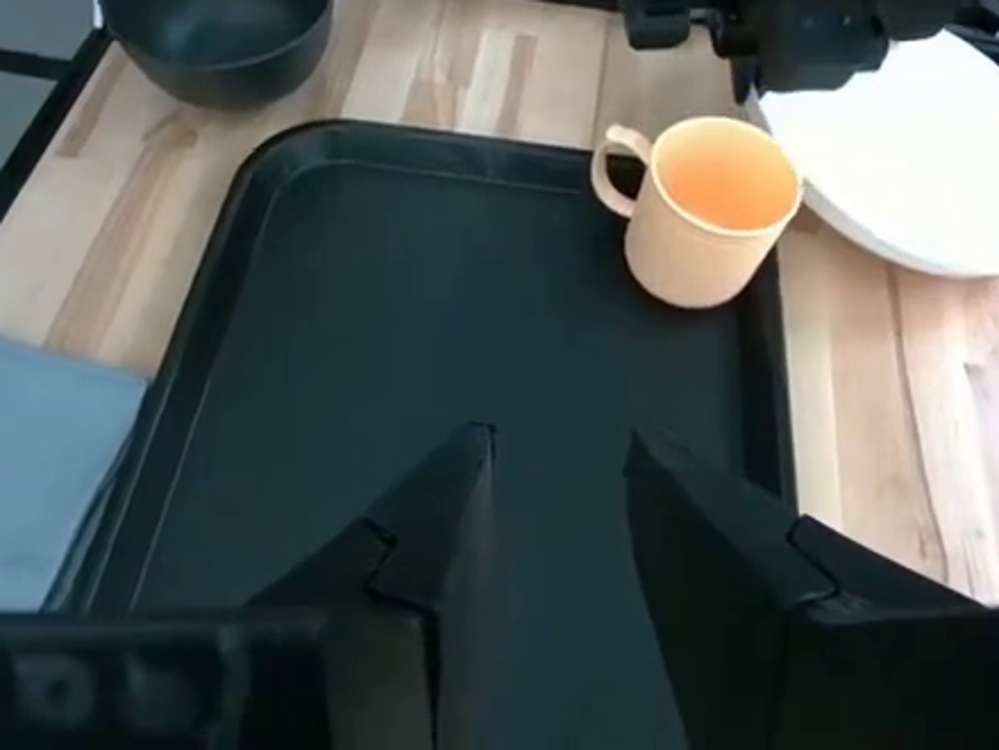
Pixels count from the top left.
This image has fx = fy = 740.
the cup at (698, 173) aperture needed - 9.7 cm
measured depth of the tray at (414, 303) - 46.3 cm
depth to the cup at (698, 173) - 44.7 cm
